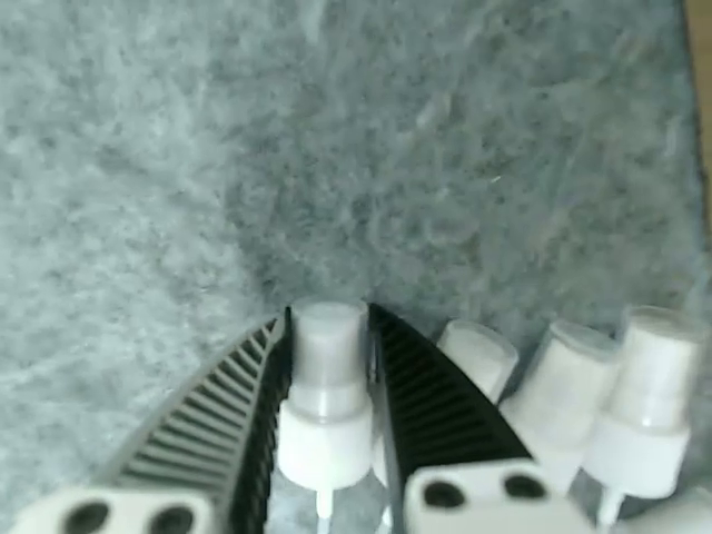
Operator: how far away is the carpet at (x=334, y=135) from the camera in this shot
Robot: 102 millimetres.
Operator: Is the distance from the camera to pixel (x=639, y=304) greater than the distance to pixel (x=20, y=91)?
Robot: Yes.
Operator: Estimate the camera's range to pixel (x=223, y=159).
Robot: 102 millimetres.
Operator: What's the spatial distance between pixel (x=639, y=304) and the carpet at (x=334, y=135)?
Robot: 80 millimetres.
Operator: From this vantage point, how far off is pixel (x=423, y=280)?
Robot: 113 millimetres.
